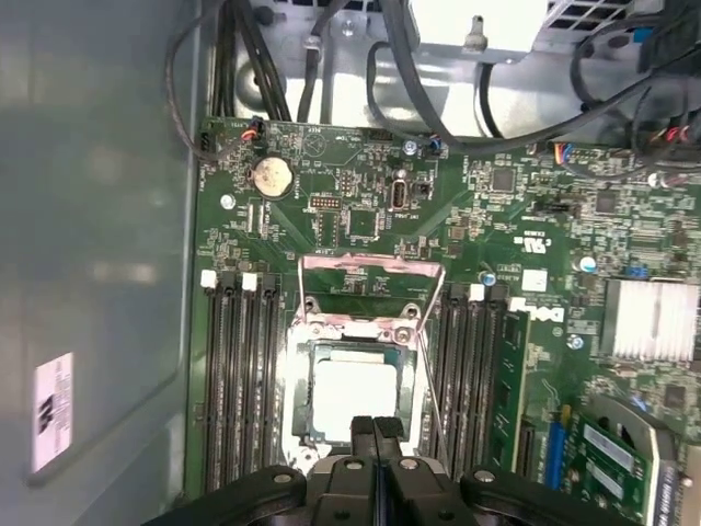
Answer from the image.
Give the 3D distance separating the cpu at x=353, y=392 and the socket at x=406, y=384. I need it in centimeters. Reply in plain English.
Straight-line distance, the cpu at x=353, y=392 to the socket at x=406, y=384: 3.0 cm.
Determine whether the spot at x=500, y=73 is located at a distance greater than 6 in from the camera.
Yes
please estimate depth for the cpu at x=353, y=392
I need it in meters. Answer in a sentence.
The camera is separated from the cpu at x=353, y=392 by 0.232 m.
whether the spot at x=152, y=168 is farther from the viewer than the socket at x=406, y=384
No
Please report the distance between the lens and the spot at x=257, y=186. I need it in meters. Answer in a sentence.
The range from the camera to the spot at x=257, y=186 is 0.226 m.
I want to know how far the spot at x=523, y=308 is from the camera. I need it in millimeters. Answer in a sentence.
The depth of the spot at x=523, y=308 is 218 mm.
